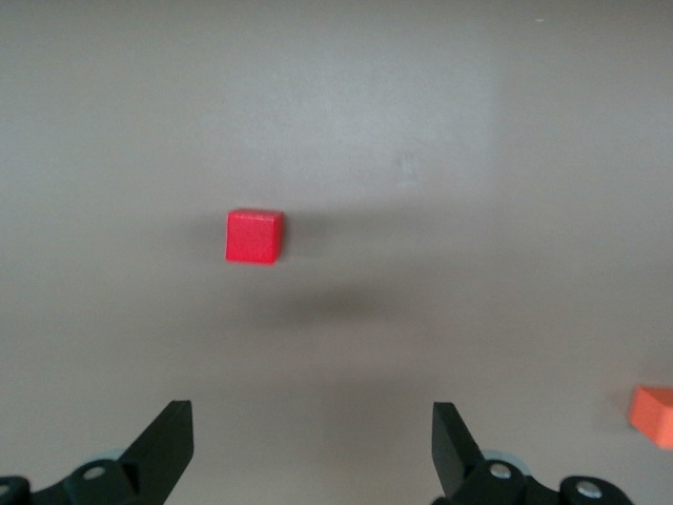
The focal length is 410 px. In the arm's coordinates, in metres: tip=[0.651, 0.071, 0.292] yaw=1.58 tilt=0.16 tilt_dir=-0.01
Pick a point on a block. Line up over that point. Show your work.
Block: at (253, 228)
Where the gripper would land: (330, 248)
Error right in the image ~ -0.073 m
Error up in the image ~ 0.033 m
Image right, in the arm's axes = (cos(yaw), sin(yaw)) = (cos(1.58), sin(1.58)) = (-0.009, 1.000)
Image up, in the arm's axes = (-sin(yaw), cos(yaw)) = (-1.000, -0.009)
Move = error right * image right + error up * image up = -0.073 * (-0.009, 1.000) + 0.033 * (-1.000, -0.009) = (-0.032, -0.073) m
New position = tip + move = (0.651, 0.071) + (-0.032, -0.073) = (0.619, -0.002) m
Distance to move = sqrt((-0.032)**2 + (-0.073)**2) = 0.080 m
Lined up already (within 0.02 m)? 0.080 >= 0.02, so no
